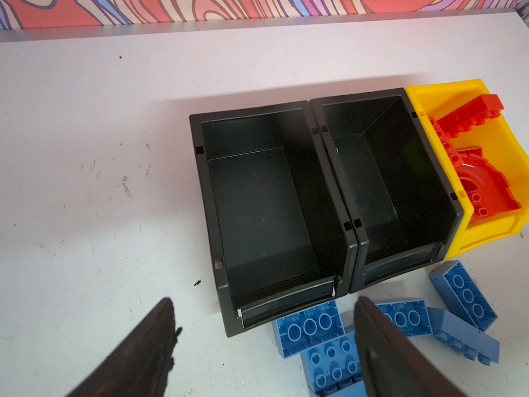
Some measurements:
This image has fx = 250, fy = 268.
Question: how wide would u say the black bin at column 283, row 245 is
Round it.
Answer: 12 centimeters

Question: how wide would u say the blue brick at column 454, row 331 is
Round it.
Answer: 3 centimeters

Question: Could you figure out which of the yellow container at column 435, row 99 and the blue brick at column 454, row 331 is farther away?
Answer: the yellow container

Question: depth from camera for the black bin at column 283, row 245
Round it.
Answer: 28 centimeters

